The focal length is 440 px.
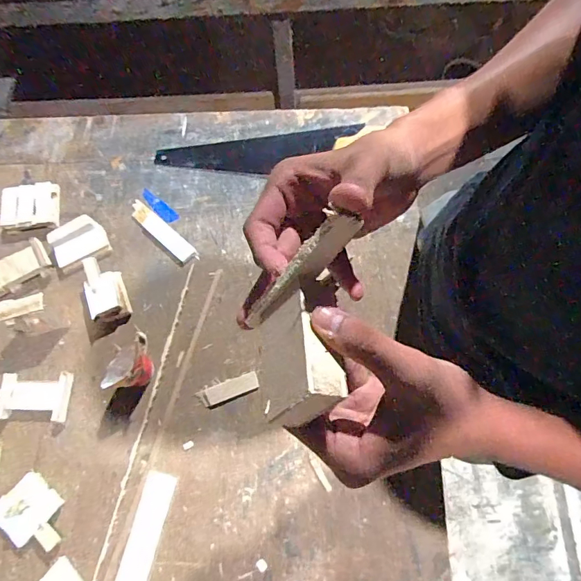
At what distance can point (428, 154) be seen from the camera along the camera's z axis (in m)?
0.301

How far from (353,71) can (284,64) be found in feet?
0.807

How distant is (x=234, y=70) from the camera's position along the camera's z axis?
1.305 metres

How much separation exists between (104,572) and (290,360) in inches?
20.27

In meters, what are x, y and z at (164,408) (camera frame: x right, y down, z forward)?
(-0.178, 0.167, 0.614)

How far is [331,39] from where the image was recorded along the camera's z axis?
4.092ft

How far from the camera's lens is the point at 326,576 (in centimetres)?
55.5

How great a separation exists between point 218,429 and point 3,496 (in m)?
0.294

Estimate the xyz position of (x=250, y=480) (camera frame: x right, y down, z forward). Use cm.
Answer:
(-5.4, 25.6, 58.8)

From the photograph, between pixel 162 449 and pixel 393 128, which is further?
pixel 162 449

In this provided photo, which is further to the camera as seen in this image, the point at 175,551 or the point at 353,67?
the point at 353,67

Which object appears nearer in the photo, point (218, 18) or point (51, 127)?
point (51, 127)

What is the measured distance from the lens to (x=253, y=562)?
561mm

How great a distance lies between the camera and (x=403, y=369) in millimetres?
225

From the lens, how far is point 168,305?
65.8 cm

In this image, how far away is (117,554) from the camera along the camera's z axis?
566mm

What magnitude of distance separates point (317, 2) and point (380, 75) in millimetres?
453

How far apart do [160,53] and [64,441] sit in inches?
42.96

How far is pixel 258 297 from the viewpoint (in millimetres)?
276

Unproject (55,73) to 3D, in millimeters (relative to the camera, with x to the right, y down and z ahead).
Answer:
(-751, -692, 1389)

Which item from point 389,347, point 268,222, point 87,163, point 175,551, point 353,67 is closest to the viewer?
point 389,347

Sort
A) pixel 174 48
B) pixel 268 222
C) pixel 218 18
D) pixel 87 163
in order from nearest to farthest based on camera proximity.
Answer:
pixel 268 222 < pixel 87 163 < pixel 218 18 < pixel 174 48

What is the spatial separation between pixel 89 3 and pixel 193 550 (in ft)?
4.034
